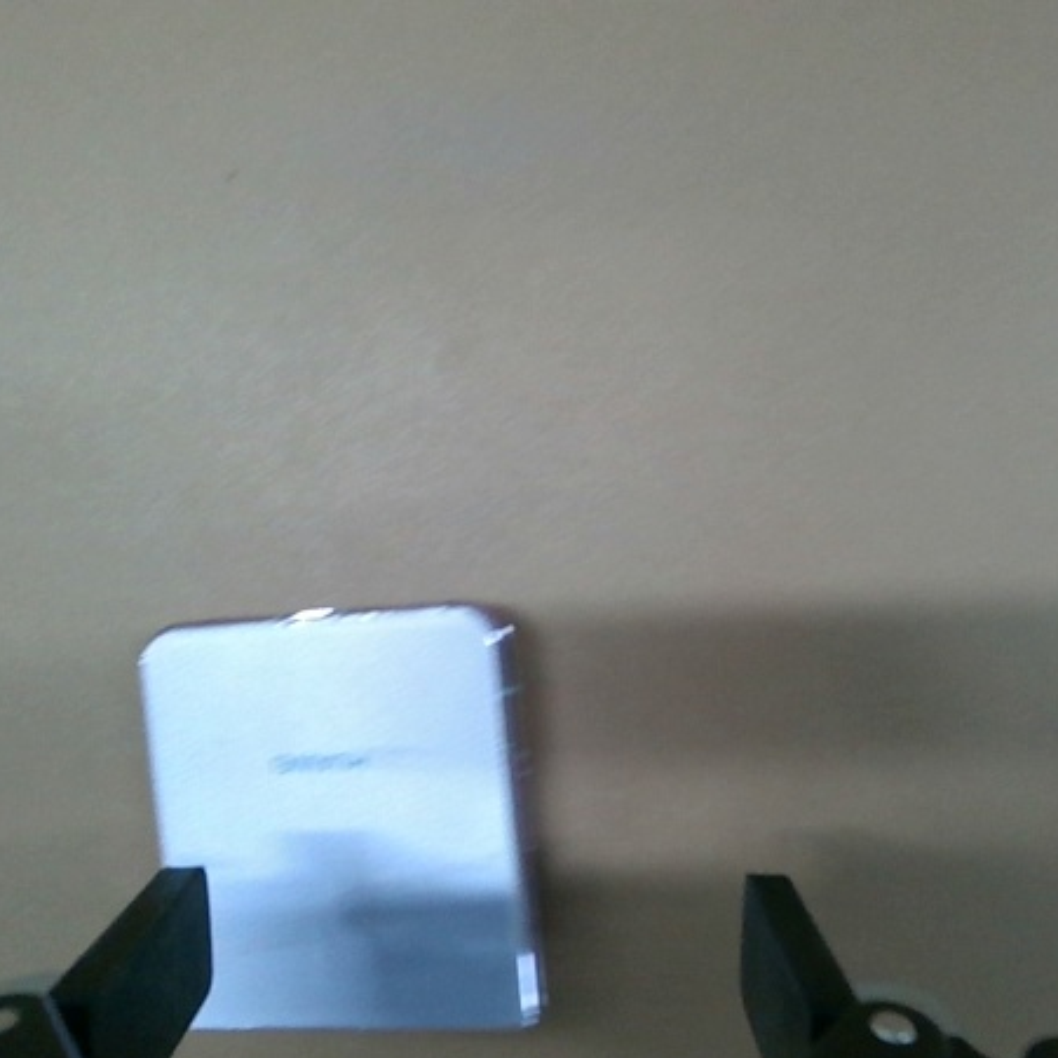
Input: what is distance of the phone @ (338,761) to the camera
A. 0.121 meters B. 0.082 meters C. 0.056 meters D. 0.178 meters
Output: D
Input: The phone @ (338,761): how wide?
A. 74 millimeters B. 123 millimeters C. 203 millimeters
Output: A
